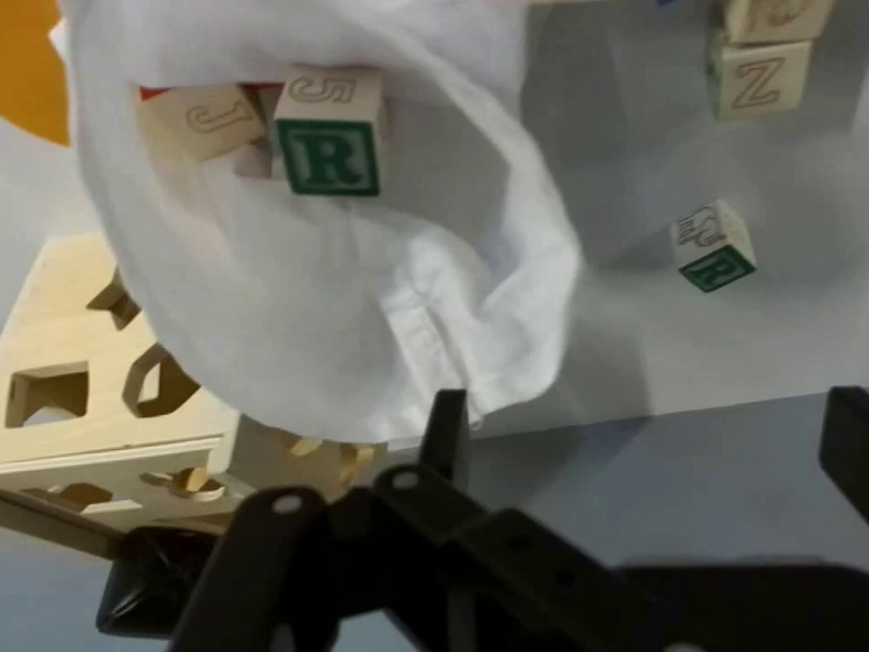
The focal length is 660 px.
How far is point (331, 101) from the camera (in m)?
0.196
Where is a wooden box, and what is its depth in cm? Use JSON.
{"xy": [99, 451], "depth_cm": 26.5}
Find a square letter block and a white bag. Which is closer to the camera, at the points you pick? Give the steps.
Square letter block: at (328, 116), depth ~ 19.2 cm
White bag: at (332, 306), depth ~ 22.0 cm
Depths: 19.2 < 22.0
Closer to the camera: square letter block
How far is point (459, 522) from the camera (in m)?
0.099
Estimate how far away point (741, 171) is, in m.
0.317
